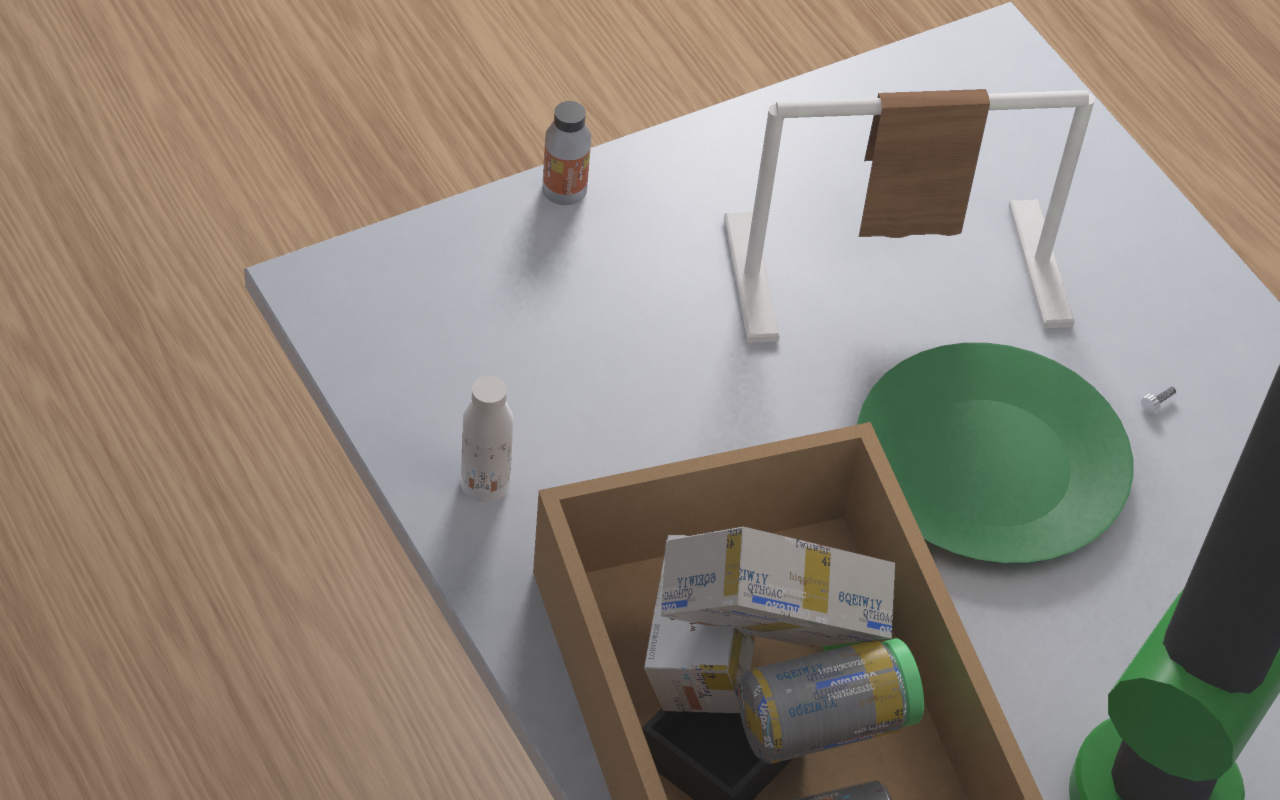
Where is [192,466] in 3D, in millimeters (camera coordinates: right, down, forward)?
(-543, 81, 3272)

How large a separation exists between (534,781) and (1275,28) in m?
1.669

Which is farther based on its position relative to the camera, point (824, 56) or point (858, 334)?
point (824, 56)

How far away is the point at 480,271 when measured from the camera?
8.477 ft

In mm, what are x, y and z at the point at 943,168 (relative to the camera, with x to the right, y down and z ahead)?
(280, -214, 2492)

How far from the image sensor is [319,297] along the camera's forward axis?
2.549 metres

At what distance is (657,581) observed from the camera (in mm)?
2366

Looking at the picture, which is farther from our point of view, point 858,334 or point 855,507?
point 858,334

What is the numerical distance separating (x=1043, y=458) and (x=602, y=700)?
53.3 centimetres

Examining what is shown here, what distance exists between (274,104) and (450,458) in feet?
4.425

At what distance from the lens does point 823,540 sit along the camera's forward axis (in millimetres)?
2407

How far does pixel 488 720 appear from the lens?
3.074 m

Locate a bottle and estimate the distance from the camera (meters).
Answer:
[487, 441], 2.343 meters

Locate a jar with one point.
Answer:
(830,699)

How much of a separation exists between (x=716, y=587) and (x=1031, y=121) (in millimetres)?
859

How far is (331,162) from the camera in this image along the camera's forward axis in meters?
3.606

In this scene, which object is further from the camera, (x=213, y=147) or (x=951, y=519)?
(x=213, y=147)

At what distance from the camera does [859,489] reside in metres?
2.366

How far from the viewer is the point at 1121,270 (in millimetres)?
2644
